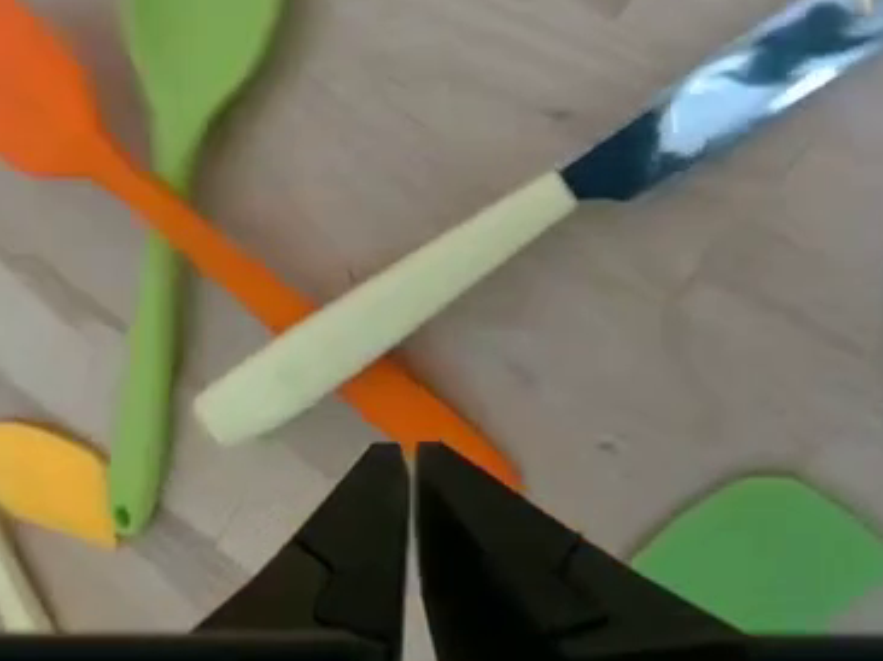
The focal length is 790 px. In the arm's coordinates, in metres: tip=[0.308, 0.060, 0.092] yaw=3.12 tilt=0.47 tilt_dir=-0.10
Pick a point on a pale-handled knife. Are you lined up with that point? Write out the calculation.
Pale-handled knife: at (565, 189)
Going straight down, the gripper lands at: (546, 306)
Gap right in the picture ≈ 0.004 m
Gap up in the picture ≈ 0.029 m
Picture right, in the arm's axes = (cos(yaw), sin(yaw)) = (cos(3.12), sin(3.12)) = (-1.000, 0.022)
Picture up, in the arm's axes = (-sin(yaw), cos(yaw)) = (-0.022, -1.000)
Move = gap right × picture right + gap up × picture up = 0.004 × (-1.000, 0.022) + 0.029 × (-0.022, -1.000) = (-0.005, -0.029) m
Goal = tip + move = (0.308, 0.060) + (-0.005, -0.029) = (0.303, 0.031) m
Distance to move = √((-0.005)² + (-0.029)²) = 0.029 m
Lined up (within 0.02 m)? 0.029 ≥ 0.02, so no
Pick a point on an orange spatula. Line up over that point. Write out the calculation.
Orange spatula: at (73, 107)
Going straight down, the gripper lands at: (546, 306)
Gap right in the picture ≈ -0.117 m
Gap up in the picture ≈ 0.044 m
Picture right, in the arm's axes = (cos(yaw), sin(yaw)) = (cos(3.12), sin(3.12)) = (-1.000, 0.022)
Picture up, in the arm's axes = (-sin(yaw), cos(yaw)) = (-0.022, -1.000)
Move = gap right × picture right + gap up × picture up = -0.117 × (-1.000, 0.022) + 0.044 × (-0.022, -1.000) = (0.116, -0.047) m
Goal = tip + move = (0.308, 0.060) + (0.116, -0.047) = (0.424, 0.013) m
Distance to move = √(0.116² + (-0.047)²) = 0.125 m
Lined up already (within 0.02 m)? 0.125 ≥ 0.02, so no
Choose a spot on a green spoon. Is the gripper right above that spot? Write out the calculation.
Green spoon: at (184, 119)
Going straight down, the gripper lands at: (546, 306)
Gap right in the picture ≈ -0.091 m
Gap up in the picture ≈ 0.042 m
Picture right, in the arm's axes = (cos(yaw), sin(yaw)) = (cos(3.12), sin(3.12)) = (-1.000, 0.022)
Picture up, in the arm's axes = (-sin(yaw), cos(yaw)) = (-0.022, -1.000)
Move = gap right × picture right + gap up × picture up = -0.091 × (-1.000, 0.022) + 0.042 × (-0.022, -1.000) = (0.090, -0.044) m
Goal = tip + move = (0.308, 0.060) + (0.090, -0.044) = (0.398, 0.016) m
Distance to move = √(0.090² + (-0.044)²) = 0.100 m
Lined up (within 0.02 m)? 0.100 ≥ 0.02, so no
